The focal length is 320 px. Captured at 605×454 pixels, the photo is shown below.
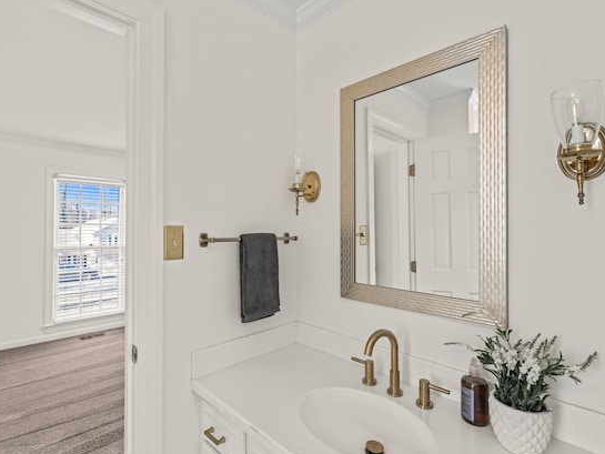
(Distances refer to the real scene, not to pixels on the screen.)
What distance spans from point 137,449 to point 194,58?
1.49m

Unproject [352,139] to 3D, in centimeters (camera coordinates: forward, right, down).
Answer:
(145, 22, -40)

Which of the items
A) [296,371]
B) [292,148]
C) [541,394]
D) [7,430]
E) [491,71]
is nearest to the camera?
[541,394]

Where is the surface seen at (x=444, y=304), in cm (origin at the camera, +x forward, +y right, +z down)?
(116, 50, 28)

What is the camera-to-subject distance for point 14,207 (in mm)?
3547

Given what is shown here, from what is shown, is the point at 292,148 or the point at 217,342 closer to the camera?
the point at 217,342

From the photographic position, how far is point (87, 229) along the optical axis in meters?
4.16

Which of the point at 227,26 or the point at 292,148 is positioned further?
the point at 292,148

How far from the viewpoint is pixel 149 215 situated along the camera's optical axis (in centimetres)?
113

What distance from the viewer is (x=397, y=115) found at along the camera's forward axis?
4.36 ft

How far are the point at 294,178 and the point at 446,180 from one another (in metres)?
0.72

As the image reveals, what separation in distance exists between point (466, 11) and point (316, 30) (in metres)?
0.73

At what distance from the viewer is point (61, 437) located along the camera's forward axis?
6.70 ft

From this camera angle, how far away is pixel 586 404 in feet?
2.94

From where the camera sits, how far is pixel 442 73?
1185 mm

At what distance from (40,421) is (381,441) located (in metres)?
2.54

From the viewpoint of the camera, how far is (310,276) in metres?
1.64

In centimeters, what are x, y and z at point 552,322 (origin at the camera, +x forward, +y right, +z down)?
(96, 71, 27)

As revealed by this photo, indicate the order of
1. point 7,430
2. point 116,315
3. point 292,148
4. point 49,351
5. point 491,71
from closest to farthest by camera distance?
point 491,71, point 292,148, point 7,430, point 49,351, point 116,315

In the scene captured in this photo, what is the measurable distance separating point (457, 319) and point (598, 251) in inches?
16.9

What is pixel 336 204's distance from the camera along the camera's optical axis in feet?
4.99

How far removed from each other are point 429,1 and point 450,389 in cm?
139

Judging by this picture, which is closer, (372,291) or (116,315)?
(372,291)
